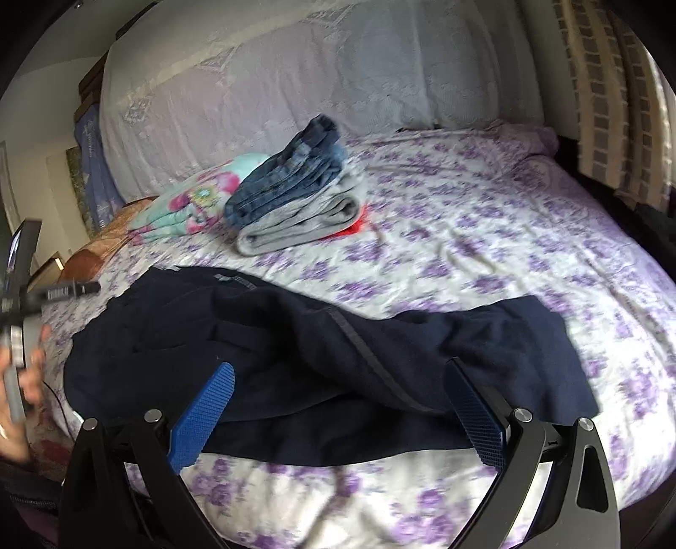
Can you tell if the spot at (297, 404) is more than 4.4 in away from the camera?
yes
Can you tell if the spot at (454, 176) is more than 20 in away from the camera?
yes
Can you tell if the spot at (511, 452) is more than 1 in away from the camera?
yes
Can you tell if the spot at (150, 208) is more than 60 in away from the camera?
no
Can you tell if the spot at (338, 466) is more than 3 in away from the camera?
yes
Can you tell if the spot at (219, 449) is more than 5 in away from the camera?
yes
